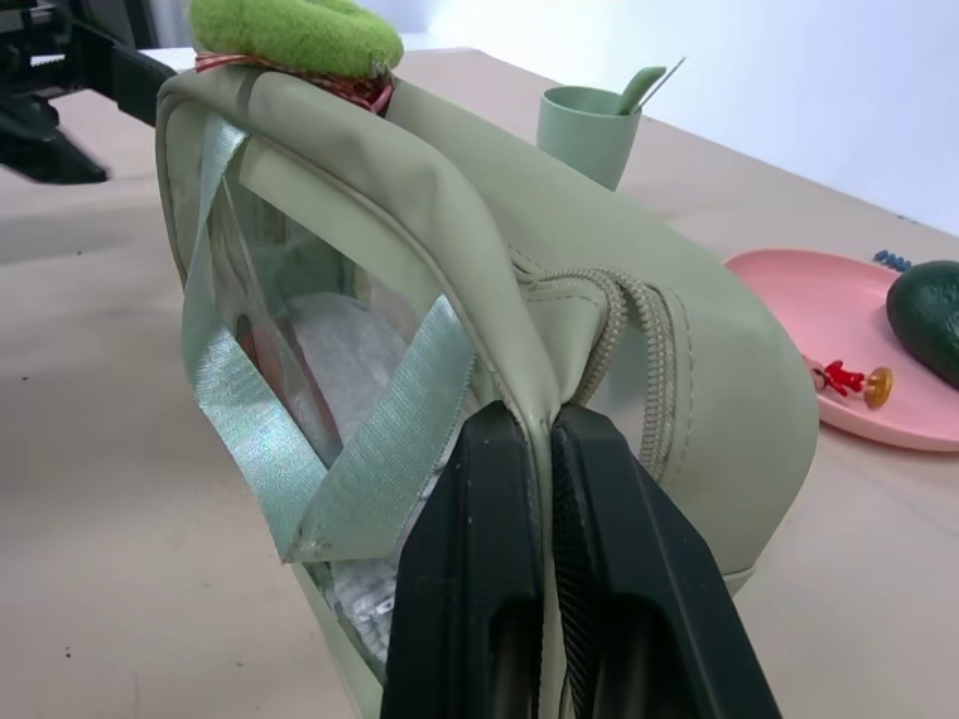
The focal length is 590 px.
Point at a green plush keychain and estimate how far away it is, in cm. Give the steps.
Location: (307, 36)
Edges: (197, 38), (400, 38)
Size in the image = 400 - 197 = 203 px
Physical size: about 6.2 cm
Depth = focal length * physical size / size in the image = 590 * 6.2 / 203 = 18.0 cm
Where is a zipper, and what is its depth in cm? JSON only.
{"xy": [624, 291], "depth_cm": 11.2}
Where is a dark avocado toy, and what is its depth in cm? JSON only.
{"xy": [923, 295], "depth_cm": 35.2}
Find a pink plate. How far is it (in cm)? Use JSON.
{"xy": [827, 298], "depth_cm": 41.5}
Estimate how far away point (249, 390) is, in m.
0.197
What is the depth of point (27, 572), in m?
0.217
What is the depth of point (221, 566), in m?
0.227
